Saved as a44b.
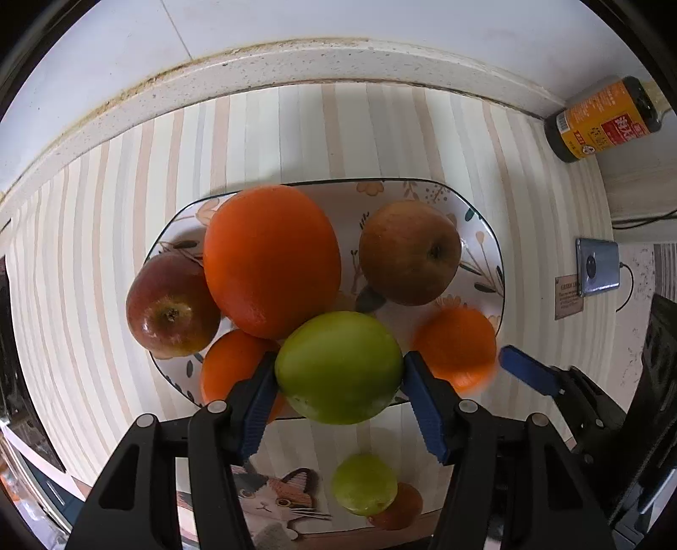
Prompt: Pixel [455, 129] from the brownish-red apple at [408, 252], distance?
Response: 166 mm

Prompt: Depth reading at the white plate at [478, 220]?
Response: 170 mm

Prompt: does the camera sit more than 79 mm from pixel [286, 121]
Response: yes

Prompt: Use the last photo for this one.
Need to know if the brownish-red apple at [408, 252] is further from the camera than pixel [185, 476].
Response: no

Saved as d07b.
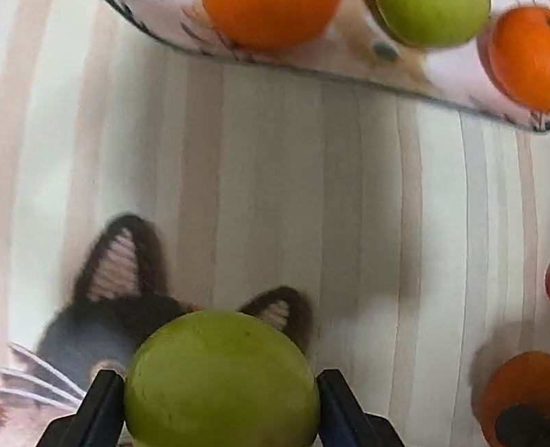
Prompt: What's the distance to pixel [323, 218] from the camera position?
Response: 173 mm

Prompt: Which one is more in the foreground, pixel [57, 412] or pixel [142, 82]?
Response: pixel [57, 412]

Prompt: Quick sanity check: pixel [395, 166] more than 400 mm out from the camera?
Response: no

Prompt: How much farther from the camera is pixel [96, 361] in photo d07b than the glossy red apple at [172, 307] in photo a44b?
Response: 25 mm

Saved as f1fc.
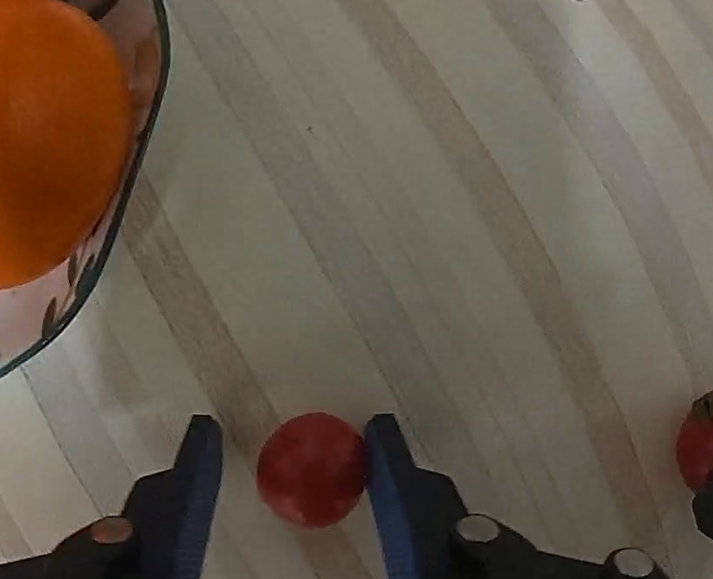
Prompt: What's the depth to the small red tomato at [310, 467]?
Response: 110 mm

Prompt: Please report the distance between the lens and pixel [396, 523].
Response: 90 mm

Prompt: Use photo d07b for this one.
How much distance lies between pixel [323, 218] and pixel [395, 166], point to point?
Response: 44 mm

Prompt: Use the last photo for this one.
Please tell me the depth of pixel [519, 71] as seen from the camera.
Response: 134 mm

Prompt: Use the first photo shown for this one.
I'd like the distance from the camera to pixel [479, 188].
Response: 198 mm

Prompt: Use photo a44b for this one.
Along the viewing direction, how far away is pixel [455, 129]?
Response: 193 mm

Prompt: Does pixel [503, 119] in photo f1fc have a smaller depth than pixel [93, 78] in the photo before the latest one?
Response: yes

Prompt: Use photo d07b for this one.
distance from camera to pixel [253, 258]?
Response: 163 mm

